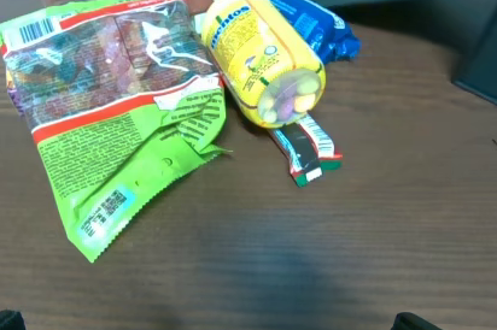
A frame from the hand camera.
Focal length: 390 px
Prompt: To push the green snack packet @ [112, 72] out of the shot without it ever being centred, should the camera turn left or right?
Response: right

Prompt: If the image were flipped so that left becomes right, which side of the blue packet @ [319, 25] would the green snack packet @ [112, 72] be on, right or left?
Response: right

